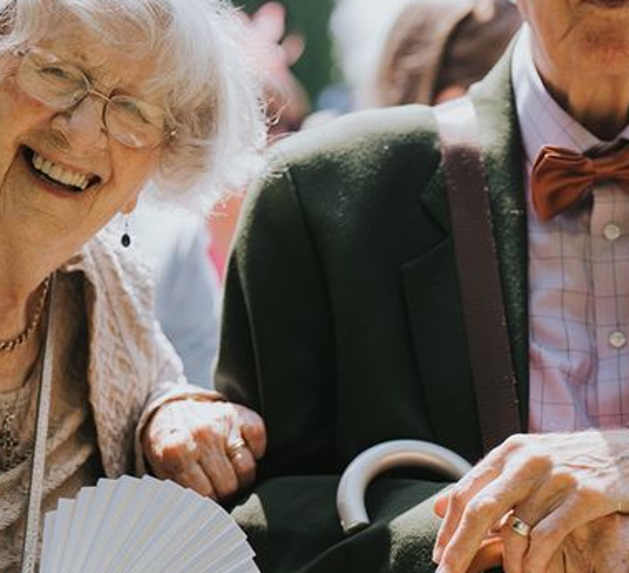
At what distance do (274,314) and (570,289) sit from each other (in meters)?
0.54

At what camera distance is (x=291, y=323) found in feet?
9.77

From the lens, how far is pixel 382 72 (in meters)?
4.83

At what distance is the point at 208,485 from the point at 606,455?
716mm

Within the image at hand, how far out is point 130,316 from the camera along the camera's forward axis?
9.91 ft

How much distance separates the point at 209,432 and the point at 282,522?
0.21 metres

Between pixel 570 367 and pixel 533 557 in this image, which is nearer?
pixel 533 557

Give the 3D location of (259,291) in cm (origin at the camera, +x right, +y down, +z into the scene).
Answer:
(-10, 1, 298)

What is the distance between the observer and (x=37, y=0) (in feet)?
8.75

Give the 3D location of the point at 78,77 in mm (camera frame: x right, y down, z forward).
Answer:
(-391, -347, 2693)

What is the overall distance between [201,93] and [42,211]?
0.35m

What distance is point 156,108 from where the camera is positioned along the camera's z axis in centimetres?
276

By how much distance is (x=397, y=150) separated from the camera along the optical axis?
3.03m

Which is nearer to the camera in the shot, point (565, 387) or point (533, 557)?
point (533, 557)

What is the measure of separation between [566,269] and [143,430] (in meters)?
0.82

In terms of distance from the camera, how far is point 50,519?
2.57 m

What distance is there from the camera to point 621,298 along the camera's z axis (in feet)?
9.60

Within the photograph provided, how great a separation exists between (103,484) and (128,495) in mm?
49

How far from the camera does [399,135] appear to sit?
305 centimetres

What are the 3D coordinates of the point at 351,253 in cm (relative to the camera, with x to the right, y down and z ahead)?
(7, -6, 295)
